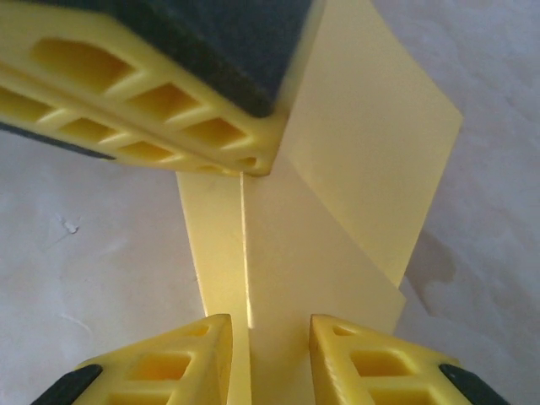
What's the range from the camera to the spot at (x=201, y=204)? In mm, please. 124 millimetres
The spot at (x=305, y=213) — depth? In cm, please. 12.6 centimetres
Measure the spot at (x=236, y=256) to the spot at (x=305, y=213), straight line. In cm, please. 3.1 centimetres
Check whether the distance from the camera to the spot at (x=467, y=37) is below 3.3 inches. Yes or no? no
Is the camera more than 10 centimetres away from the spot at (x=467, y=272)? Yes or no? yes
